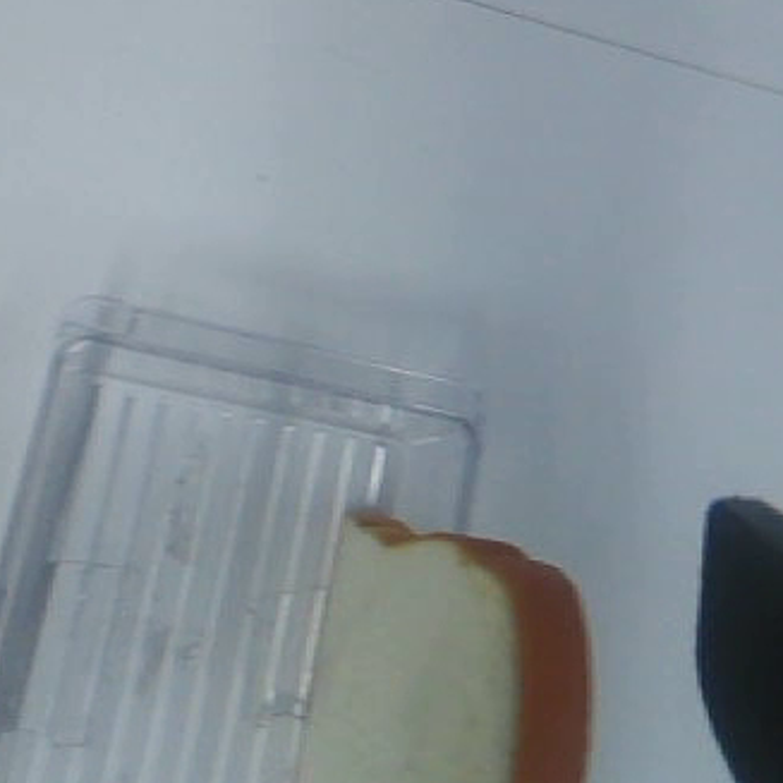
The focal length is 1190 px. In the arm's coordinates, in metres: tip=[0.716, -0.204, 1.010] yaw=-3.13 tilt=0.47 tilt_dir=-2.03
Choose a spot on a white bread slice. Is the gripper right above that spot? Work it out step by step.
White bread slice: at (448, 702)
Going straight down, the gripper lands at: (103, 426)
Gap right in the image ≈ 0.078 m
Gap up in the image ≈ -0.062 m
Image right, in the arm's axes = (cos(yaw), sin(yaw)) = (cos(-3.13), sin(-3.13)) = (-1.000, -0.012)
Image up, in the arm's axes = (-sin(yaw), cos(yaw)) = (0.012, -1.000)
Move = gap right × image right + gap up × image up = 0.078 × (-1.000, -0.012) + (-0.062) × (0.012, -1.000) = (-0.079, 0.061) m
Goal = tip + move = (0.716, -0.204) + (-0.079, 0.061) = (0.637, -0.143) m
Distance to move = √((-0.079)² + 0.061²) = 0.100 m
Lined up (within 0.02 m)? 0.100 ≥ 0.02, so no
